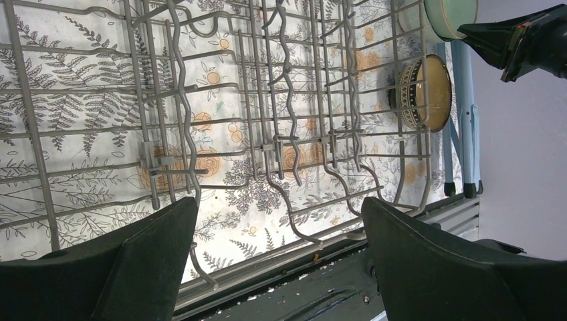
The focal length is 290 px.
What's the depth of the surface at (x=97, y=255) in this frame, in inches?
2.8
Distance from the surface at (x=401, y=154) to the surface at (x=93, y=155), in inches?
15.1
Please report the distance between the lens and the surface at (x=273, y=231). Report lengths in inches.
12.9
